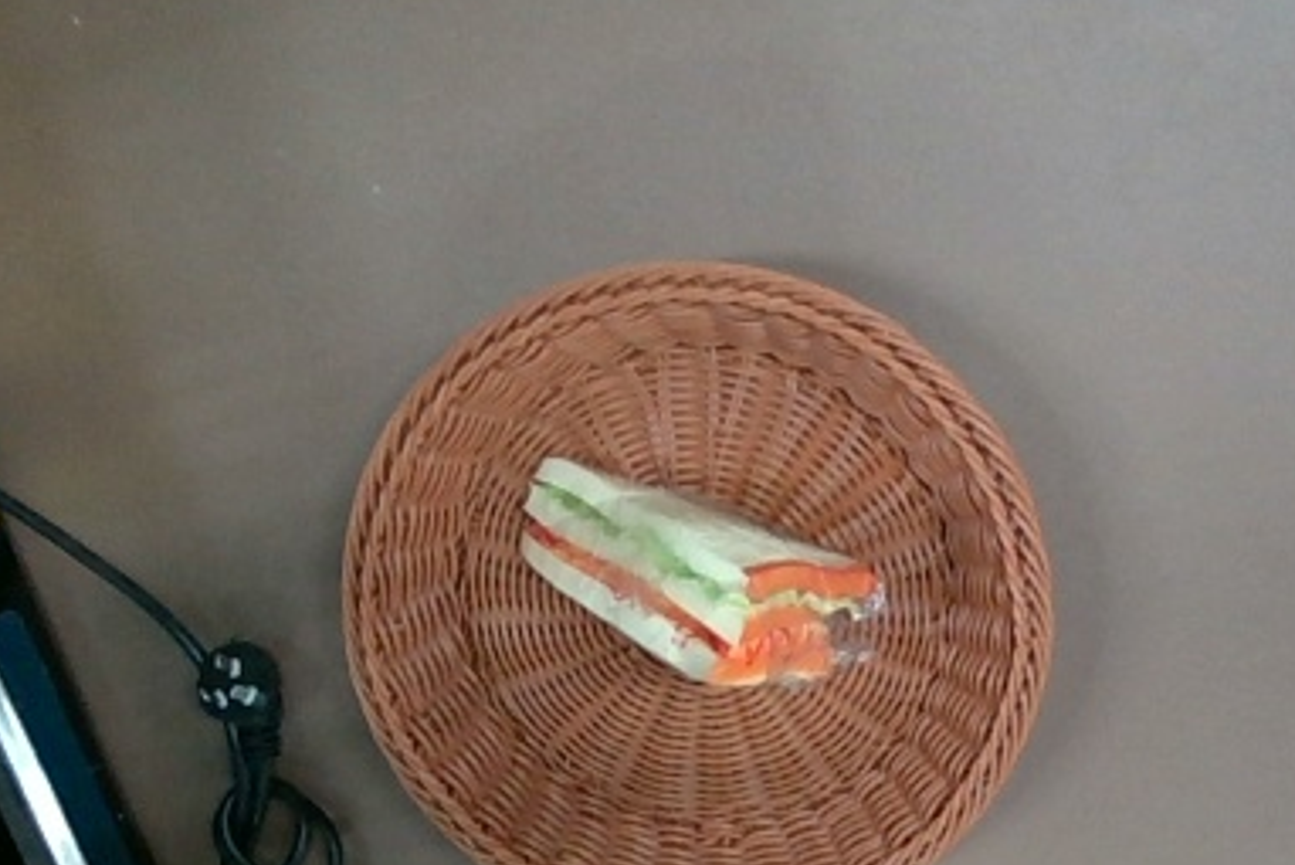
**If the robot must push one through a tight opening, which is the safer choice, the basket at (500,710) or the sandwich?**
The sandwich

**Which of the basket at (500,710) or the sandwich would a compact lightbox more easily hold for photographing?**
The sandwich

